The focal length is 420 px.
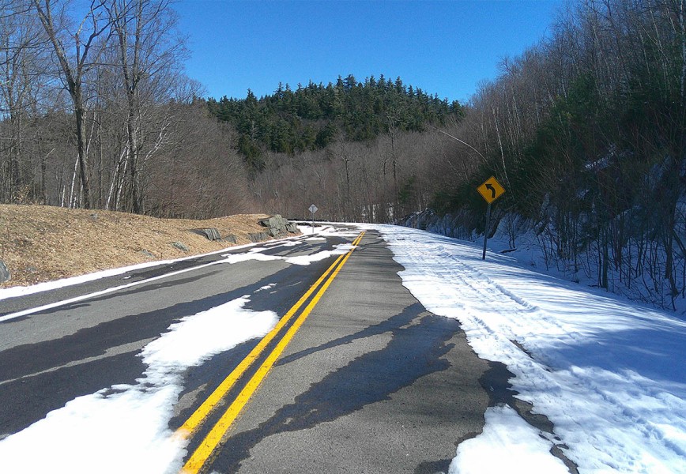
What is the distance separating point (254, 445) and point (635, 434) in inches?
113

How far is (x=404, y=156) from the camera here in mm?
72312

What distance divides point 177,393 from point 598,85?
1925 cm

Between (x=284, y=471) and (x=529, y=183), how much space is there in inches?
895

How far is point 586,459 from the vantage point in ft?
9.51

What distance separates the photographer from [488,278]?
34.7 ft

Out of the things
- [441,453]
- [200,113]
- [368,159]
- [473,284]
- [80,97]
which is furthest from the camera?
[368,159]

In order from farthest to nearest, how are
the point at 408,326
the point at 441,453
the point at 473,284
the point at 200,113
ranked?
1. the point at 200,113
2. the point at 473,284
3. the point at 408,326
4. the point at 441,453

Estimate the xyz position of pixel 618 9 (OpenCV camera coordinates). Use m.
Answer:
(11.12, -9.20, 17.08)

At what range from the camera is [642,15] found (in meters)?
14.9

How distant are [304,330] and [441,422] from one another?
109 inches

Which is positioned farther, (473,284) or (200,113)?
(200,113)

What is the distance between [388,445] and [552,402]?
5.60 ft

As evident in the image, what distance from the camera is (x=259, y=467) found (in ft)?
9.01

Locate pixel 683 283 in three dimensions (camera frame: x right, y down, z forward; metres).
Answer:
(7.98, 1.08, 9.92)

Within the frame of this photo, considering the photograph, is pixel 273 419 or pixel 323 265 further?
pixel 323 265

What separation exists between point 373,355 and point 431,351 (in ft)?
2.47

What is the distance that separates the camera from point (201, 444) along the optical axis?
295 centimetres

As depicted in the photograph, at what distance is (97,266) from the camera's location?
11656mm

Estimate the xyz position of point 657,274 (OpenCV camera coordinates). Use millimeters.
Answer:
(7911, 945, 10656)

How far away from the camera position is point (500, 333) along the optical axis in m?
5.85

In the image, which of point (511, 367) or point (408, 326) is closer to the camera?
point (511, 367)

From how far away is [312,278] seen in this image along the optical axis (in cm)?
1042
